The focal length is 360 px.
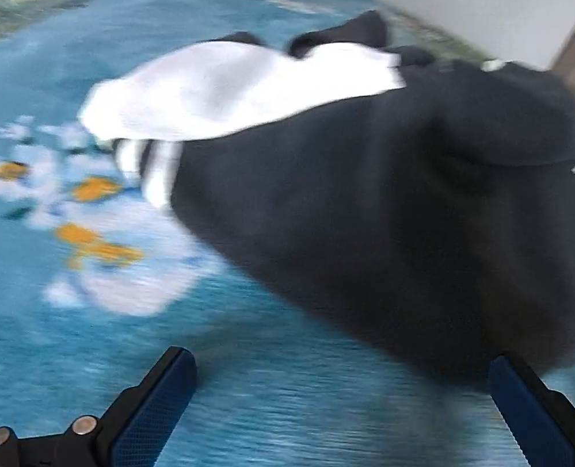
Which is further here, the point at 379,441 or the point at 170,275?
the point at 170,275

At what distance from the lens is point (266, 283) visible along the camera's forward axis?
147mm

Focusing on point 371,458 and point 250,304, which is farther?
point 250,304

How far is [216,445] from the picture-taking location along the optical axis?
0.11 metres

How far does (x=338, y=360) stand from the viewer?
13.9 cm

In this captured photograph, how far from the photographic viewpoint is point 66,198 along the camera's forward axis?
16.0 cm

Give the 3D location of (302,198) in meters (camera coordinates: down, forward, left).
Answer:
(-0.015, 0.150, -0.006)

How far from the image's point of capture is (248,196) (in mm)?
154

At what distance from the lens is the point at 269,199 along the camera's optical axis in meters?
0.15

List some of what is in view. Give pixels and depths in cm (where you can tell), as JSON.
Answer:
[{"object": "blue blanket", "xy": [16, 348]}, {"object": "dark sweater", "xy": [390, 210], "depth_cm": 14.5}]

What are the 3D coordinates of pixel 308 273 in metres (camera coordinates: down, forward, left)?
(0.016, 0.145, -0.009)

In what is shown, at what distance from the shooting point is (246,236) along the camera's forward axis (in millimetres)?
151

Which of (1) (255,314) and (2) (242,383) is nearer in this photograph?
(2) (242,383)

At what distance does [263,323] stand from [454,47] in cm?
89.3

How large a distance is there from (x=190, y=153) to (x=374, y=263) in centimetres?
10.0

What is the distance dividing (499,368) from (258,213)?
0.11m

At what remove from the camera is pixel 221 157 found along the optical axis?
161mm

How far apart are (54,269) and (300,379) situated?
11.7 cm
